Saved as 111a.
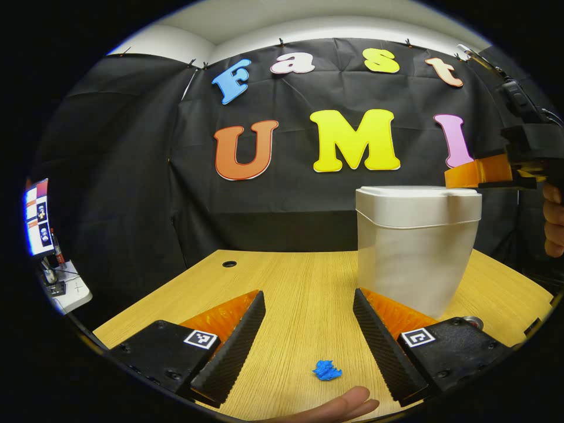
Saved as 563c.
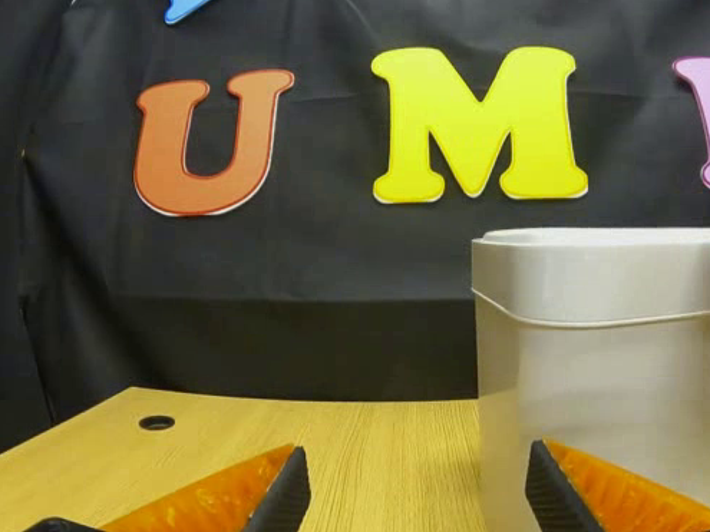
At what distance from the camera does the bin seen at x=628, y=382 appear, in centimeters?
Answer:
The depth is 18.9 cm.
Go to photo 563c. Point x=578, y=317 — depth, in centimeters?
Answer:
19.0 cm or so.
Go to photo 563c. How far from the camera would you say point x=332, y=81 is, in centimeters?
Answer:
About 68.8 cm from the camera.
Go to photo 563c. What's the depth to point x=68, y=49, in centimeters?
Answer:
68.3 cm, roughly.
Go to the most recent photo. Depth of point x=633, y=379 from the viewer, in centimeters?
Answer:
Close to 18.8 cm.
